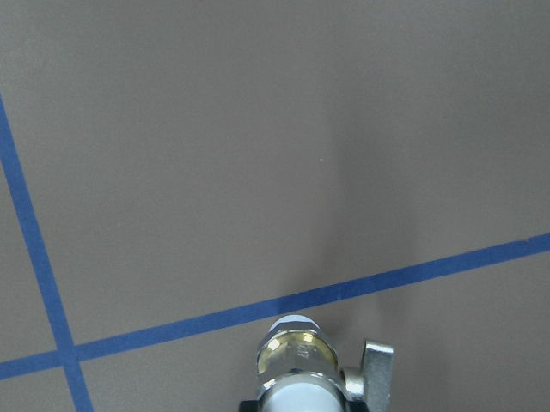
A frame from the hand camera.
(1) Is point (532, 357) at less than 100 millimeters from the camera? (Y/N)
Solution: N
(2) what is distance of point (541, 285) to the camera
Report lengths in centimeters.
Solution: Roughly 22.9 centimeters from the viewpoint.
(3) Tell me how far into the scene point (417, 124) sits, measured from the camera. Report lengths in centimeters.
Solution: Depth: 21.9 centimeters.
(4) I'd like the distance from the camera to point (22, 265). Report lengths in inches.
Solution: Depth: 8.9 inches.
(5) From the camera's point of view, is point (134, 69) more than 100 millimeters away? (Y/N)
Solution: Y
